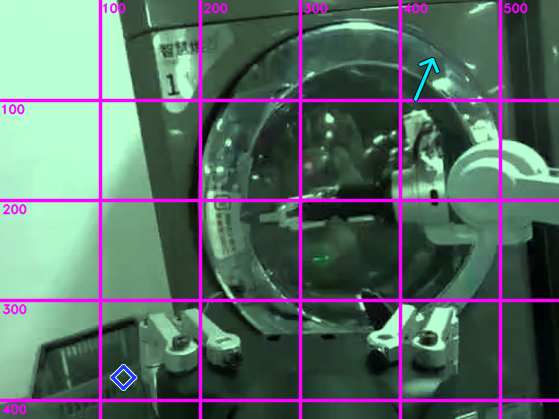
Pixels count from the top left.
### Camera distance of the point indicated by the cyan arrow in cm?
61.5 centimetres

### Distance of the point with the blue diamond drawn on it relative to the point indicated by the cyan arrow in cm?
92.7 centimetres

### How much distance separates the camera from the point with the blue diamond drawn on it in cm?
87.5 centimetres

